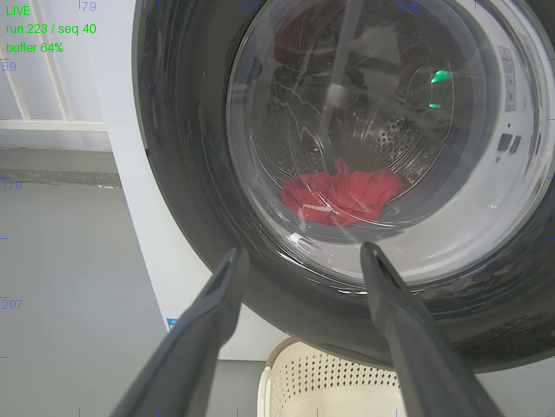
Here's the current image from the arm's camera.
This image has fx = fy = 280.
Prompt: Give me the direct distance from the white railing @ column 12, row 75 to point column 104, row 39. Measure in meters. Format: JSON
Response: {"answer_m": 0.982}

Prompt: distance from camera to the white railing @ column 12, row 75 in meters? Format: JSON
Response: {"answer_m": 0.940}

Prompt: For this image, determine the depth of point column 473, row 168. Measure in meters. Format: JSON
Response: {"answer_m": 0.324}

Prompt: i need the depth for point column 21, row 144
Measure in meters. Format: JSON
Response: {"answer_m": 1.150}

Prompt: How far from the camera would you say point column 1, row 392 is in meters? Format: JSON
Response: {"answer_m": 0.485}

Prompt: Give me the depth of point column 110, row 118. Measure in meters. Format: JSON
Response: {"answer_m": 0.314}

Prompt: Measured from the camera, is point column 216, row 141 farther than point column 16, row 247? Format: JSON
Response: {"answer": false}

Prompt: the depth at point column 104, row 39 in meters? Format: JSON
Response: {"answer_m": 0.276}

